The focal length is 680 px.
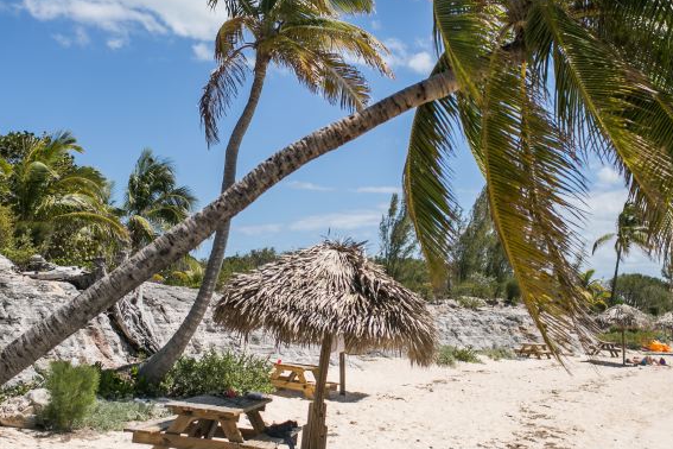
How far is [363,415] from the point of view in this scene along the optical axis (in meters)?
13.0

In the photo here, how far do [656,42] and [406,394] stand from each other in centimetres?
1222

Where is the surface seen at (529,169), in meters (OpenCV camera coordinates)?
(1.50, -0.43, 5.23)

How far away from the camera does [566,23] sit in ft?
16.0

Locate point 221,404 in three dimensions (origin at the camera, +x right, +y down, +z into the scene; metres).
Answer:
(-1.33, 2.06, 8.10)

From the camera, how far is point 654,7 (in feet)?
16.4

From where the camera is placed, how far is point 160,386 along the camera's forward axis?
1180cm

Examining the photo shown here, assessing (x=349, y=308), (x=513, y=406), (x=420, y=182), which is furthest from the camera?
(x=513, y=406)

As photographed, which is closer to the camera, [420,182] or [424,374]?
[420,182]

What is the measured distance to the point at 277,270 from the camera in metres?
9.22

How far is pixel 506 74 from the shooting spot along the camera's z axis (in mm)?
5333

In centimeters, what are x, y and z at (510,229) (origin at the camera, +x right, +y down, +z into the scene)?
(134, 4, 522)

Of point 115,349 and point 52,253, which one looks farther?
point 52,253

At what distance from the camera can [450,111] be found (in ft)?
20.7

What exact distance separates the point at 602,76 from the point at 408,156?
2.17 metres

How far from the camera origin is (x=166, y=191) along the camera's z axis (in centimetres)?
3422

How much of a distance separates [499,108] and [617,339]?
3637 cm

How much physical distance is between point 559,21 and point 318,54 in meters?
7.38

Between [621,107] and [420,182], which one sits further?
[420,182]

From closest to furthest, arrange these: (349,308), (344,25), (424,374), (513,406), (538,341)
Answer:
(349,308), (344,25), (513,406), (424,374), (538,341)

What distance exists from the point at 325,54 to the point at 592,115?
772 centimetres

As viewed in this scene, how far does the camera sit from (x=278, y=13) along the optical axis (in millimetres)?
11597

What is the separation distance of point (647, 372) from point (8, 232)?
22112 millimetres
